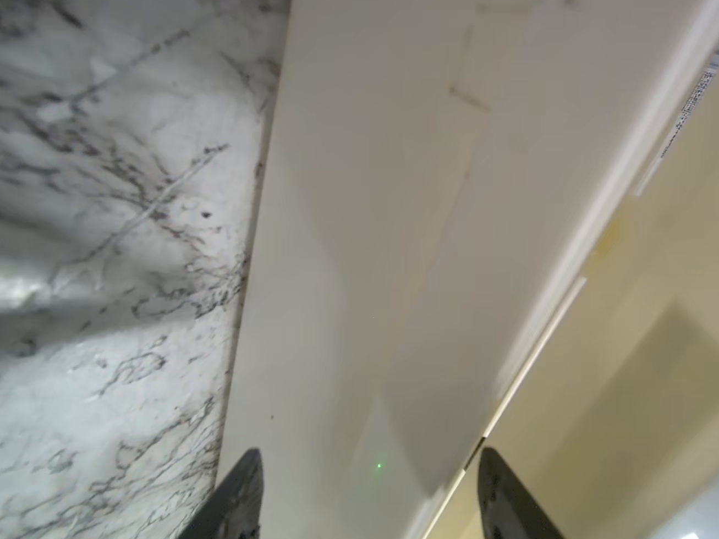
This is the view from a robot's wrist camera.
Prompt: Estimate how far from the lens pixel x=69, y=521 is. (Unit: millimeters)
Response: 111 mm

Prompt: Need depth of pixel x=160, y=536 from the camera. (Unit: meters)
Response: 0.150 m

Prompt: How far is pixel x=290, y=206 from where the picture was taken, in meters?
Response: 0.095 m

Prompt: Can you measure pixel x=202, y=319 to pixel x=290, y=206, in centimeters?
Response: 4.3 cm

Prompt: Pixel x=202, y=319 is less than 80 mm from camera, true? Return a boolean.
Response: false

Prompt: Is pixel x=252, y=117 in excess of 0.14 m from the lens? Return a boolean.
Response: false

